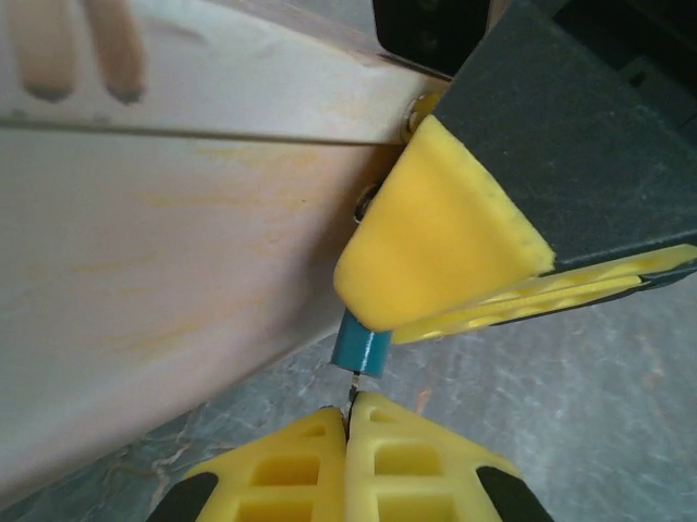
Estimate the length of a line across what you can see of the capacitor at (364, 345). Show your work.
True span ~ 1.1 cm
Edges: (336, 338), (386, 352)
Apparent span = sqrt((386 - 336)**2 + (352 - 338)**2) = 52 px
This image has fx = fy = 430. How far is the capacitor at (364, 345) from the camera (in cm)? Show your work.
Distance = focal length * true span / apparent span = 430 * 1.1 / 52 = 9.1 cm
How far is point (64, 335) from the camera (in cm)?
6.3
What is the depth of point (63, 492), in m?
0.146
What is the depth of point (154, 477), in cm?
15.9
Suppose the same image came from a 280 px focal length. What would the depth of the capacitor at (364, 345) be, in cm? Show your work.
Distance = focal length * true span / apparent span = 280 * 1.1 / 52 = 5.9 cm
